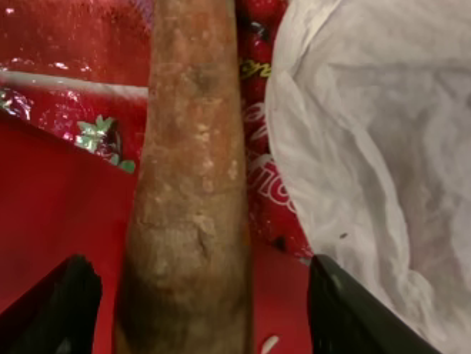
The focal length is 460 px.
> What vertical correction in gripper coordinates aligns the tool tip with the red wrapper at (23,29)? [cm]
You'd move 4.5 centimetres up.
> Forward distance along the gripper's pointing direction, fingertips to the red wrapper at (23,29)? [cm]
It's 2.7 centimetres.
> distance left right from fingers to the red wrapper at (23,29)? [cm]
3.8 centimetres to the left.
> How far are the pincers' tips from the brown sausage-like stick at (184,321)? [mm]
approx 9 millimetres
